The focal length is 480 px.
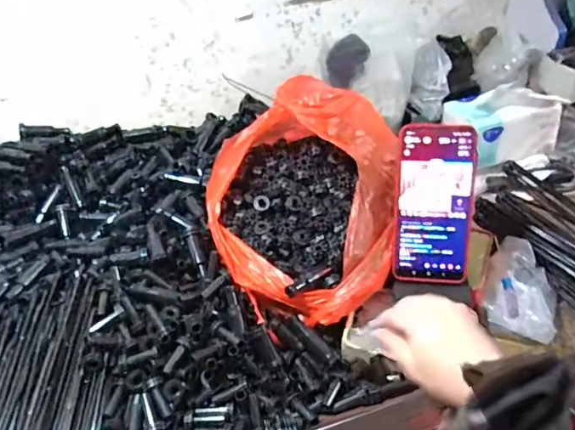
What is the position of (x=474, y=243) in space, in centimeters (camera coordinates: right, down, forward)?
(23.2, 3.5, 58.7)

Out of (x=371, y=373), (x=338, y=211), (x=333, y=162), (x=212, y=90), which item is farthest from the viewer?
(x=212, y=90)

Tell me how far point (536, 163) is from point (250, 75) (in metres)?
0.463

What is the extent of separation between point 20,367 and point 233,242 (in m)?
0.237

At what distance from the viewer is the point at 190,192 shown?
24.12 inches

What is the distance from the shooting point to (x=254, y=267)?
502 millimetres

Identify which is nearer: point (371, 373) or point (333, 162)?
point (371, 373)

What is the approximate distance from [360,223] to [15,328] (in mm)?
373

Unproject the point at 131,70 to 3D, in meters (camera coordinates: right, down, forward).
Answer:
(-0.233, -0.216, 0.713)

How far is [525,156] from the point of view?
72.6 centimetres

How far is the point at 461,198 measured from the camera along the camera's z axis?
1.605 ft

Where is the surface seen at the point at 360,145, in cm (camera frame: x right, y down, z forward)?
(8.1, -7.7, 52.9)

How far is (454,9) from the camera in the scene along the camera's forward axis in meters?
0.801

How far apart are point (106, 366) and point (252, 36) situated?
0.506 meters

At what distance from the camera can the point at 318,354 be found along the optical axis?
481mm

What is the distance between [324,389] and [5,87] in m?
0.596

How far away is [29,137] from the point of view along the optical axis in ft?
2.317

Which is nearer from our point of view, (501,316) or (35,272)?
(501,316)

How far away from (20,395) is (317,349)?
0.281 meters

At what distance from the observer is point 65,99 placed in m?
0.716

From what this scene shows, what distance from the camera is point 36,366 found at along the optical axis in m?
0.462

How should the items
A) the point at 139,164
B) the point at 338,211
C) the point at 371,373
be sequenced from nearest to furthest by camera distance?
the point at 371,373 < the point at 338,211 < the point at 139,164
